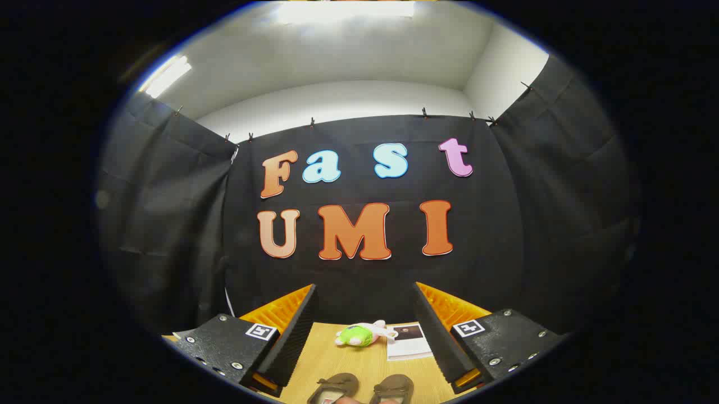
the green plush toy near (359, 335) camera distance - 0.472 m.
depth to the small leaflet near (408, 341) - 0.466 m.
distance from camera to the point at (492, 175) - 0.910 m.
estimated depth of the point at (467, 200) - 0.890 m.
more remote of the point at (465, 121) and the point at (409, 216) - The point at (465, 121).
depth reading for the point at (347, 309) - 0.796 m.
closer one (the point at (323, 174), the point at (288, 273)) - The point at (288, 273).
